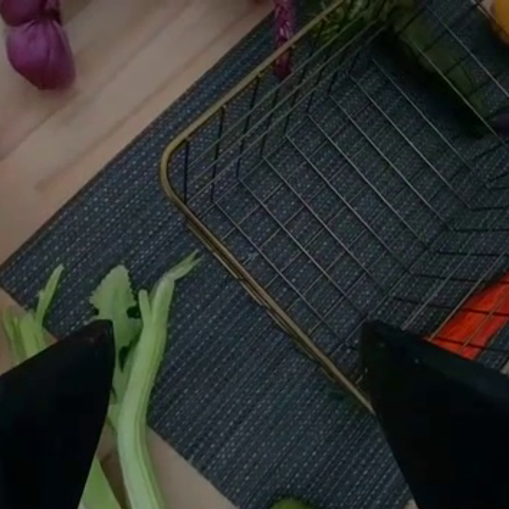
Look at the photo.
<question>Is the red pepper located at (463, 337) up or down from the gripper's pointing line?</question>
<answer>down</answer>
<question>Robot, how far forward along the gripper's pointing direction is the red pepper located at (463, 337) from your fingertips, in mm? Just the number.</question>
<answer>226</answer>
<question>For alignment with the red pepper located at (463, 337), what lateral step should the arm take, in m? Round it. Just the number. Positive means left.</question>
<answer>-0.20</answer>
